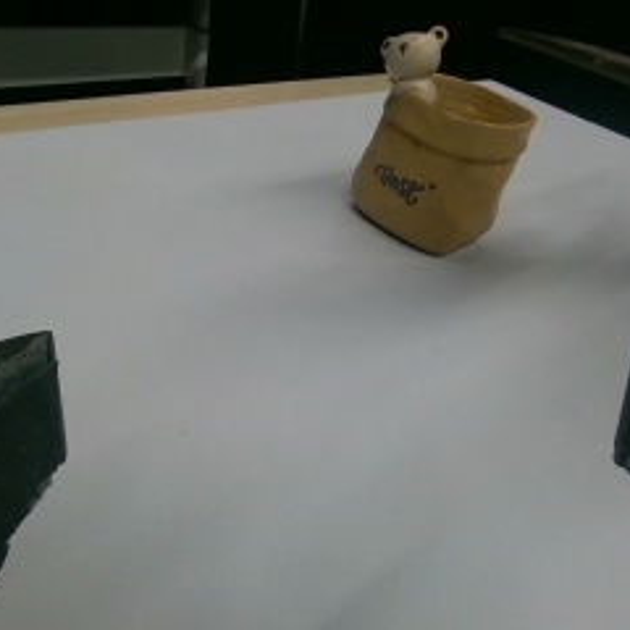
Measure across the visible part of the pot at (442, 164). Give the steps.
Real size ≈ 10.1 cm
Opposite edges: (392, 234), (461, 79)
Apparent size = sqrt((461 - 392)^2 + (234 - 79)^2) = 170 px
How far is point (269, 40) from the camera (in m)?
2.045
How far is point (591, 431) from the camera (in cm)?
23.3
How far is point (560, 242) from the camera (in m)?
0.364
